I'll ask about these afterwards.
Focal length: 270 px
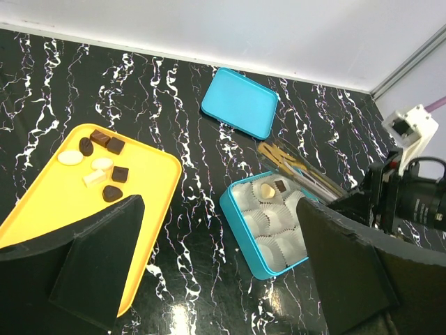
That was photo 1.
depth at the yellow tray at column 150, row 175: 53.0 centimetres
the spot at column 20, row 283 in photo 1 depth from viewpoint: 6.0 centimetres
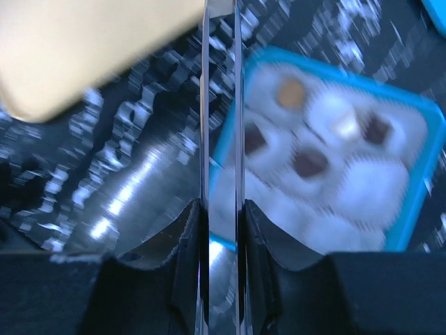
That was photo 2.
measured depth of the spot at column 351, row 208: 27.0 centimetres
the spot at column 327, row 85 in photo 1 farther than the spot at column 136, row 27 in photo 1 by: 25.0 centimetres
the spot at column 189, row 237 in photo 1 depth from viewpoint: 49.9 centimetres
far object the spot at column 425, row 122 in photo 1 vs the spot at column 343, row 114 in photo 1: The spot at column 343, row 114 in photo 1
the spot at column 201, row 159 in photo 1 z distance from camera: 59.1 centimetres
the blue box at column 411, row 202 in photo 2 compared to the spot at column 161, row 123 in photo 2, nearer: The blue box at column 411, row 202 in photo 2
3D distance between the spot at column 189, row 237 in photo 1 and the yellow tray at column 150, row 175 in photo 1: 14.3 centimetres
